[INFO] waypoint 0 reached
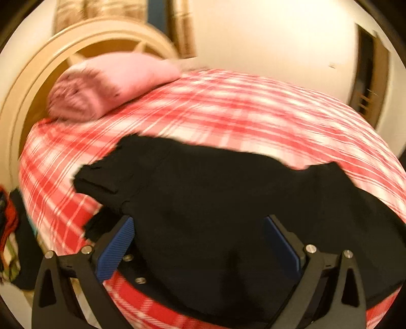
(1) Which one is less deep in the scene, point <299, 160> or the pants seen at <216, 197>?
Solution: The pants seen at <216, 197> is closer.
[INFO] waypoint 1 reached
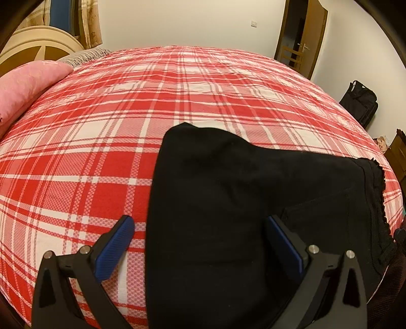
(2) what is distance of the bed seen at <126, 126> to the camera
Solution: The bed seen at <126, 126> sits about 18.3 cm away.
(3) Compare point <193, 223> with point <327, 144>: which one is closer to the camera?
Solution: Should be point <193, 223>.
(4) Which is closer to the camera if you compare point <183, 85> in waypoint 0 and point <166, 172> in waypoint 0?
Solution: That would be point <166, 172> in waypoint 0.
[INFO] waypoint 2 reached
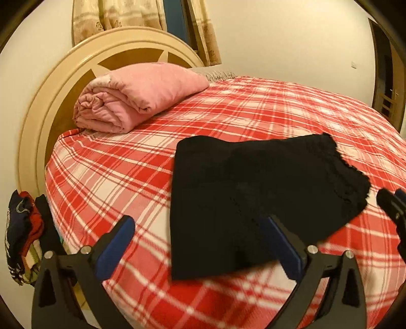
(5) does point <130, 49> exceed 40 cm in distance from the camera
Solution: yes
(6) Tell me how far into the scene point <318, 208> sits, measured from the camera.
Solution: Maybe 14.5 cm.
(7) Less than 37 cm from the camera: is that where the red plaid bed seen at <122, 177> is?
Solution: yes
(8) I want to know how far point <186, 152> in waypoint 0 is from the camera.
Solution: It's 19.6 cm away.
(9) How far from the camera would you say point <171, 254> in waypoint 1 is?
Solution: Approximately 8.8 cm.
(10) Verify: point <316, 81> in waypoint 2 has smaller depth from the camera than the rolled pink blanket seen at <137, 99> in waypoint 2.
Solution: no
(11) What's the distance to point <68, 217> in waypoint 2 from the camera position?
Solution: Somewhere near 24.2 cm.
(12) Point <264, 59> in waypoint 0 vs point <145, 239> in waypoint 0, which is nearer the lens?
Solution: Closer: point <145, 239> in waypoint 0
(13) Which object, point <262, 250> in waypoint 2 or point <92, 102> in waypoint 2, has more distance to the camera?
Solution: Farther: point <92, 102> in waypoint 2
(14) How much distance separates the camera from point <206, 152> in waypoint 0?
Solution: 19.8 cm.
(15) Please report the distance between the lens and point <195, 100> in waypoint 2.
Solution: Estimated at 59.6 cm.
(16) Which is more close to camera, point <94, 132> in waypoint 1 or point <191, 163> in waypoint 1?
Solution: Point <191, 163> in waypoint 1, it seems.
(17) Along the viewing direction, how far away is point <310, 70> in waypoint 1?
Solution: Roughly 178.2 cm from the viewpoint.
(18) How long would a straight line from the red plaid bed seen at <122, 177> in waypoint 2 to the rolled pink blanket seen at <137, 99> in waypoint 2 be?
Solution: Roughly 24.0 cm in a straight line.
